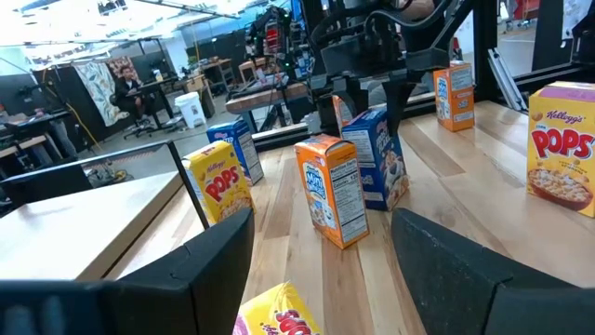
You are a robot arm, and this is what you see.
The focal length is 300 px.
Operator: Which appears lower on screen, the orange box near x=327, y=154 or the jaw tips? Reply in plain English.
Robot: The jaw tips are lower in the photo.
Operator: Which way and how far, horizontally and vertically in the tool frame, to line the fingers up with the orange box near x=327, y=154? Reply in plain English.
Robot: To center the orange box near x=327, y=154 on the tool axis, the gripper moves 1.9 cm right and 3.7 cm down.
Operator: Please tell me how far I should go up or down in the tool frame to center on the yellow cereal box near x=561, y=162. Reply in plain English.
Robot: The gripper's vertical error to the yellow cereal box near x=561, y=162, expressed in its own frame, is 4.4 cm down.
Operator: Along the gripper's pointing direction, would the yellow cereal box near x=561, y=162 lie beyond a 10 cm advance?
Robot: yep
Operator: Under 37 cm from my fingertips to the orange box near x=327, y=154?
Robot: yep
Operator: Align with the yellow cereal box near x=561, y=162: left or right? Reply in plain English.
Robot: With respect to the fingers, the yellow cereal box near x=561, y=162 is located on the right.
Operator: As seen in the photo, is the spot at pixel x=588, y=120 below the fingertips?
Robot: Nope.
